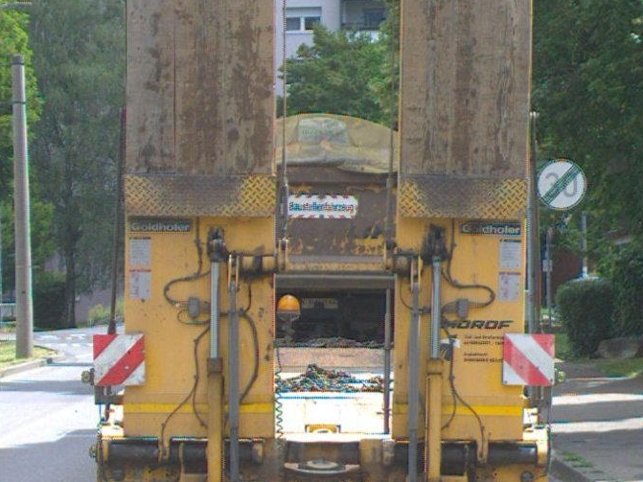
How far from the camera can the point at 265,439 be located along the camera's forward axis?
17696 millimetres

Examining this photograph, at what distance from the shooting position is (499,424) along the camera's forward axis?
700 inches

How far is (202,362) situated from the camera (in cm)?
1777

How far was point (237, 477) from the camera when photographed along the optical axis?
17.6 meters

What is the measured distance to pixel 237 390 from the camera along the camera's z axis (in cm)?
1768

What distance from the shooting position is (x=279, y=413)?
1773 centimetres

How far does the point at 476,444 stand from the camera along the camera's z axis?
699 inches

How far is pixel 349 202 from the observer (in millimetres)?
28801

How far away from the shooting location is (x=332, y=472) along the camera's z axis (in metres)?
18.1
